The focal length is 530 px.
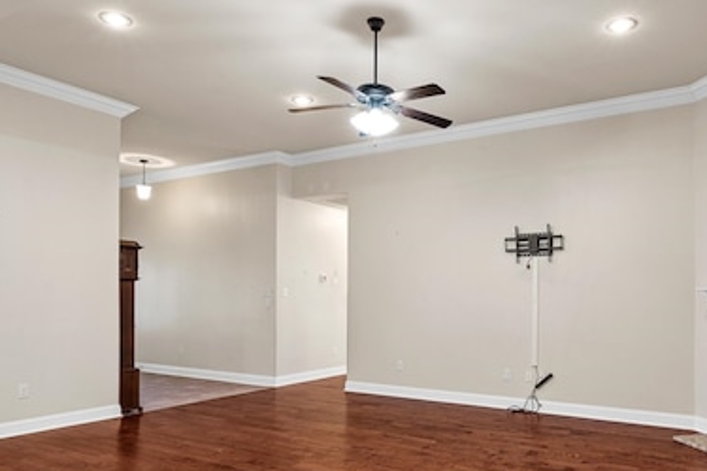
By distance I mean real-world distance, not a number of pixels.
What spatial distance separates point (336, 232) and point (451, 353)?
3.10m

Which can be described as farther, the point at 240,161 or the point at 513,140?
the point at 240,161

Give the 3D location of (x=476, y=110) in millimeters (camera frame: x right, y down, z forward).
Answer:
(1276, -1260, 5370)

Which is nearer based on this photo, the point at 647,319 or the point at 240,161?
the point at 647,319

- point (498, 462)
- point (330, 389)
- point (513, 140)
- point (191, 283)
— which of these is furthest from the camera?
point (191, 283)

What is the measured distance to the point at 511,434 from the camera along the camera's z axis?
432cm

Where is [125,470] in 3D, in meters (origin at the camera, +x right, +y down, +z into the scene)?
(-1.55, 1.65, 3.85)

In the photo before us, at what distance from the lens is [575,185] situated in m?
5.09

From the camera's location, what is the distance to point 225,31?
162 inches

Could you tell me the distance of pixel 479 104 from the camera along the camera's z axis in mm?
5204

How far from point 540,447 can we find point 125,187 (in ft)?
25.3

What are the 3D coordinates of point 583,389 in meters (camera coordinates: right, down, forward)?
(2.30, 1.53, 4.81)

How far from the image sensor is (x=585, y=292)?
4899 mm

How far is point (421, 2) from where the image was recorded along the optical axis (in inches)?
138

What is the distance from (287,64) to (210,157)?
350 centimetres

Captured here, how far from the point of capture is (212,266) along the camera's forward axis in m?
8.06

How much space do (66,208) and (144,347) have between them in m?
4.07

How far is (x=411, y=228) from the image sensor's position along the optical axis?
6.28 m

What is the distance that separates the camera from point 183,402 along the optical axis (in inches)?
246

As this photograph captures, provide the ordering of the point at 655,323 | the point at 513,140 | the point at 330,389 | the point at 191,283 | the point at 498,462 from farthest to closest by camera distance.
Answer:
the point at 191,283 → the point at 330,389 → the point at 513,140 → the point at 655,323 → the point at 498,462

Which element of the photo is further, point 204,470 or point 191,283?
point 191,283

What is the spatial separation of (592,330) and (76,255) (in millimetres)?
4981

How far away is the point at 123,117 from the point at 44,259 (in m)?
1.68
